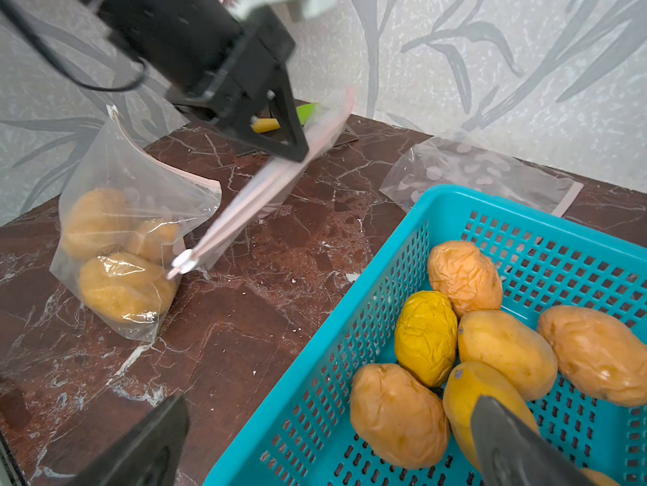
Tell me the distance from the viewpoint to point 323,393.
(A) 45.2 centimeters (B) 5.8 centimeters (C) 22.8 centimeters (D) 11.5 centimeters
=> (C)
Which one is farther, camera-wise: point 109,233 or point 453,336?
(A) point 453,336 (B) point 109,233
=> (B)
Is point 258,367 farther from the camera than point 273,49, or is it the other way around?
(A) point 273,49 (B) point 258,367
=> (B)
In this picture, how far from the camera is point 642,280?
(A) 25.1 centimeters (B) 7.1 centimeters (C) 13.4 centimeters (D) 3.8 centimeters
=> (A)
Estimate how far from the lens point 14,231 is.
(A) 82.3 centimeters (B) 48.1 centimeters
=> (B)
What is the direct line distance between point 258,367 and point 109,233?
(A) 93.7 centimeters (B) 21.3 centimeters (C) 196.6 centimeters (D) 44.6 centimeters
=> (B)
